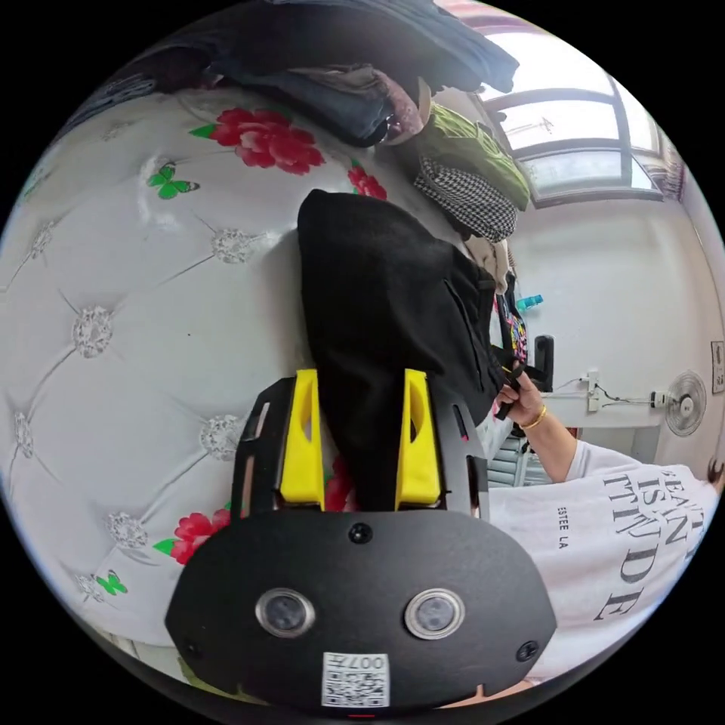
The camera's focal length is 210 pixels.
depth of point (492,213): 418 mm.
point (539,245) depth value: 1590 mm.
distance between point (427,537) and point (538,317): 2392 mm.
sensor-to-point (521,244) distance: 1737 mm.
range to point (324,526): 47 mm.
